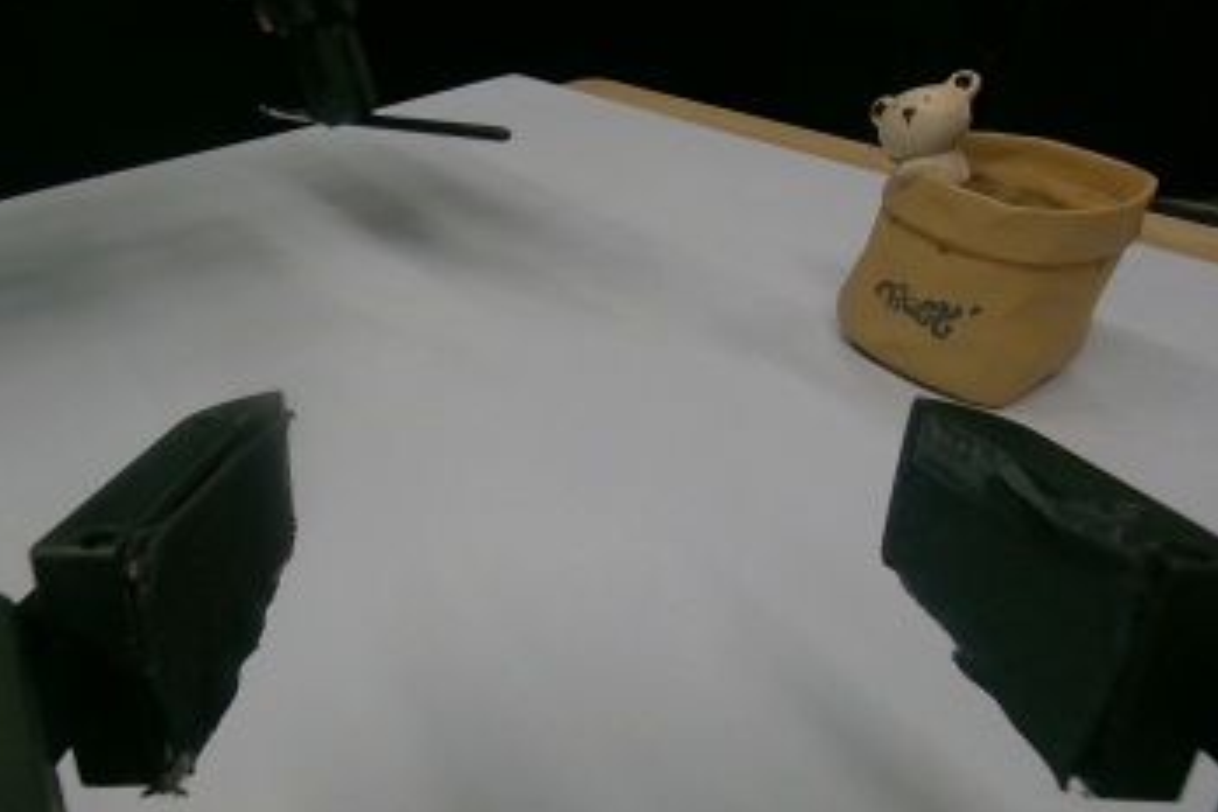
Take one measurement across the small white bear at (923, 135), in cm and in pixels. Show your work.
Physical span ≈ 2.8 cm
Edges: (921, 174), (926, 87)
Span in pixels = √((926 − 921)² + (174 − 87)²) = 87 px
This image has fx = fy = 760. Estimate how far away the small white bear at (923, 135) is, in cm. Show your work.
Distance = focal length × physical span / span in pixels = 760 × 2.8 / 87 = 24.5 cm
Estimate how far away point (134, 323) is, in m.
0.373
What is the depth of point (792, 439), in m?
0.271
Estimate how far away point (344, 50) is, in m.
0.332
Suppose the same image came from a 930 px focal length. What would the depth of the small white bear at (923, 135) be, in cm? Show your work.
Distance = focal length × physical span / span in pixels = 930 × 2.8 / 87 = 29.9 cm
